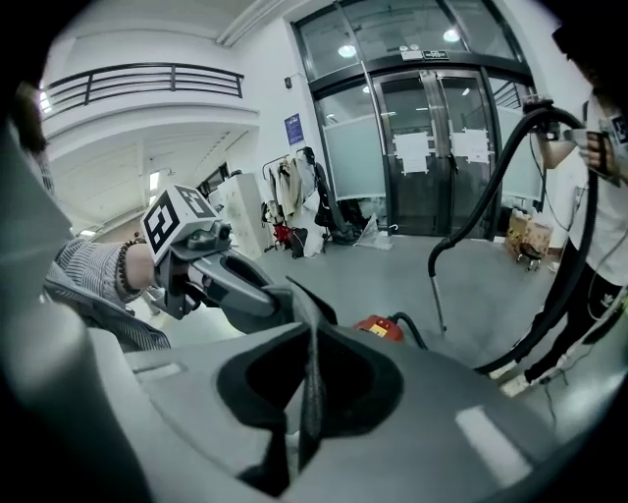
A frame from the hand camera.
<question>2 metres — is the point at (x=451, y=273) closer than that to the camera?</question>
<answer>yes</answer>
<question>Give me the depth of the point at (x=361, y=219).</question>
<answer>2.72 metres</answer>
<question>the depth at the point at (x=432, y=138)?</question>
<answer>1.40 metres</answer>
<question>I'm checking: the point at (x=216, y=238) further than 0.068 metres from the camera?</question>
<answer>yes</answer>
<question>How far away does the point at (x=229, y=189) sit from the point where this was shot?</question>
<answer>2.69 metres</answer>
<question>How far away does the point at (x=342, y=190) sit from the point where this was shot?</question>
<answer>2.43 metres</answer>
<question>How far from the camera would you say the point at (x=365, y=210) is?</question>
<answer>2.61 metres</answer>
